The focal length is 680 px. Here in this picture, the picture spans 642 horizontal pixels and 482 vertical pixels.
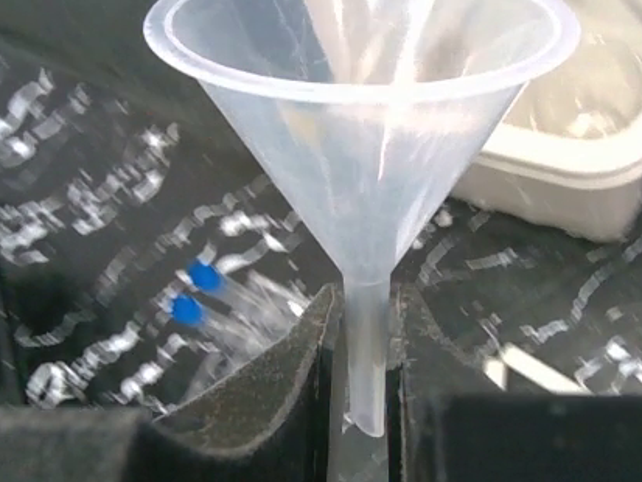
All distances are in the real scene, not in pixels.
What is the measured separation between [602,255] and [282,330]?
0.192 m

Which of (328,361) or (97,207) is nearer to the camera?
(328,361)

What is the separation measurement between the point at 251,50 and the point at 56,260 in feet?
1.495

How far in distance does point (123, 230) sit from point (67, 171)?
0.089 metres

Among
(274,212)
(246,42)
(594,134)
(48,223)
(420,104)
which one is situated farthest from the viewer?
(48,223)

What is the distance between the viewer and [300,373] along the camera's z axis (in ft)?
0.301

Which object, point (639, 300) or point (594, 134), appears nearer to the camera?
point (639, 300)

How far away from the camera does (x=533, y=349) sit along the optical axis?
0.351 metres

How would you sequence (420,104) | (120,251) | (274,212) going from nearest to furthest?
(420,104) → (274,212) → (120,251)

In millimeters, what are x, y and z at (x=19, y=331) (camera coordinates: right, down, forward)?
(-216, 66, 520)

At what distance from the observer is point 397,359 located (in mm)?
96

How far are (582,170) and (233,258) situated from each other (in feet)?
0.917

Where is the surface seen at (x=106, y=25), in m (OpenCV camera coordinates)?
(-0.040, -0.041, 0.132)

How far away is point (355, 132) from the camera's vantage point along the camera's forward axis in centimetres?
8.9

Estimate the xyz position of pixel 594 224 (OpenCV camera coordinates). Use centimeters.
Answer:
(13.6, -0.8, 32.2)

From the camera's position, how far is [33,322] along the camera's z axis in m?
0.517

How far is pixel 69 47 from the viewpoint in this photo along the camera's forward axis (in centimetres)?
13.4

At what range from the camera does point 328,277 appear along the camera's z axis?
42.3 cm

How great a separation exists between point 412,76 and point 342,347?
5.1 centimetres

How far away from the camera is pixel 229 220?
472 millimetres

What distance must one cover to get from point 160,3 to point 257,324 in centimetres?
32.4

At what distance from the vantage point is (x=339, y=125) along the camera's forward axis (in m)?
0.088

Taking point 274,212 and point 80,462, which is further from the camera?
point 274,212
